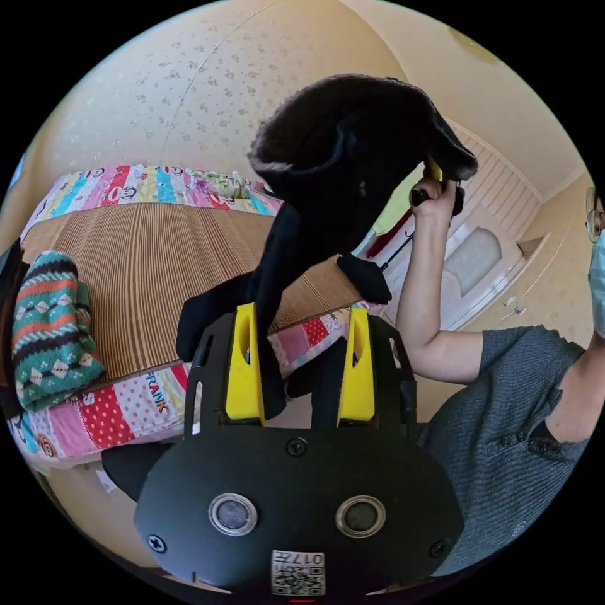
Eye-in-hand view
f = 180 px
Prompt: I'm trying to tell which is farther from the camera, the spot at pixel (333, 370) or the spot at pixel (368, 289).
Response: the spot at pixel (368, 289)

Prompt: So how far away from us is the spot at pixel (387, 243) in this picture? A rough figure will do. Say it as you would aloud.
Response: two hundred thirty-eight centimetres

Prompt: I need the actual distance from the spot at pixel (169, 200) to the spot at pixel (368, 289), not the on-screen one. A rough figure will do. Say it as you would aloud.
Response: one hundred thirty-three centimetres

Prompt: Tell which is farther away: the spot at pixel (212, 198) or the spot at pixel (169, 200).
Response: the spot at pixel (212, 198)

Prompt: Need depth of the spot at pixel (158, 304) from the camera. A rough figure will do. Say it as you would aloud.
Response: forty-two centimetres

